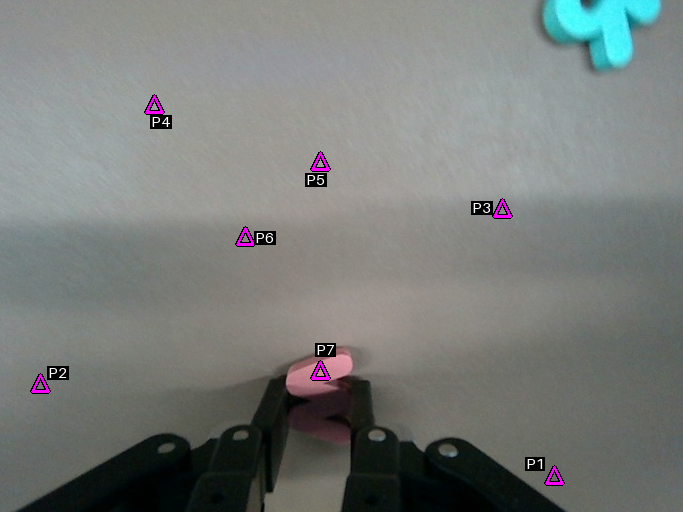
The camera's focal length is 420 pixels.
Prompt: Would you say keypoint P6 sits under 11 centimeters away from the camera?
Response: No

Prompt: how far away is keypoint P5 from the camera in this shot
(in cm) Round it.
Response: 15 centimeters

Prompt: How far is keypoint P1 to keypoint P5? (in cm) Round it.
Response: 16 centimeters

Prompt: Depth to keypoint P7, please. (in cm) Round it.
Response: 15 centimeters

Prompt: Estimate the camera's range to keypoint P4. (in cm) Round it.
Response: 14 centimeters

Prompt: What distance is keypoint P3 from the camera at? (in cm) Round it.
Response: 15 centimeters

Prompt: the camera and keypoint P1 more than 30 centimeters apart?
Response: No

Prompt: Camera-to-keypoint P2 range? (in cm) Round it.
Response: 15 centimeters

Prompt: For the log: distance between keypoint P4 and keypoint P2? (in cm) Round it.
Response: 11 centimeters

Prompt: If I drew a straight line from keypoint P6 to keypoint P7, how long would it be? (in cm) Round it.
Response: 6 centimeters

